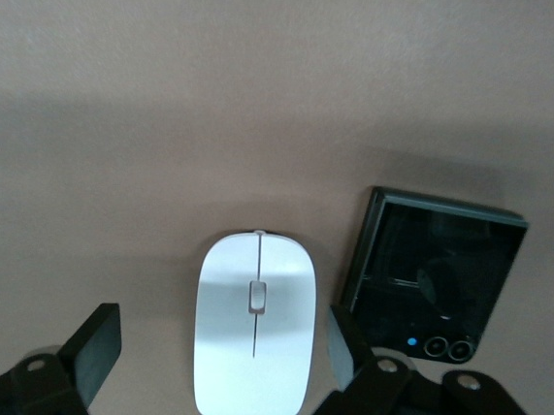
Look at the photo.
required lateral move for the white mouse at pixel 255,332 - Right.
